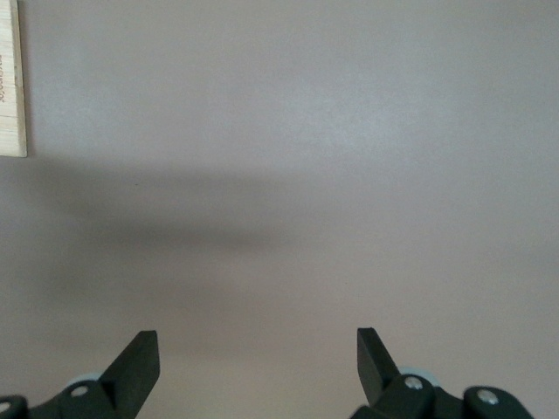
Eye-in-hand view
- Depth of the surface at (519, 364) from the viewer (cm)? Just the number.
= 60.1
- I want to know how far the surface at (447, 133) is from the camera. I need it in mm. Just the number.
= 532
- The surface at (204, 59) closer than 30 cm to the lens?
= no
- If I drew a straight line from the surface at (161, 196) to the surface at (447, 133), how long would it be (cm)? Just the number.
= 47.8
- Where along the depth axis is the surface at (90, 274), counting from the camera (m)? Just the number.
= 0.599
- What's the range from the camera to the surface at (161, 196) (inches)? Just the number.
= 22.4
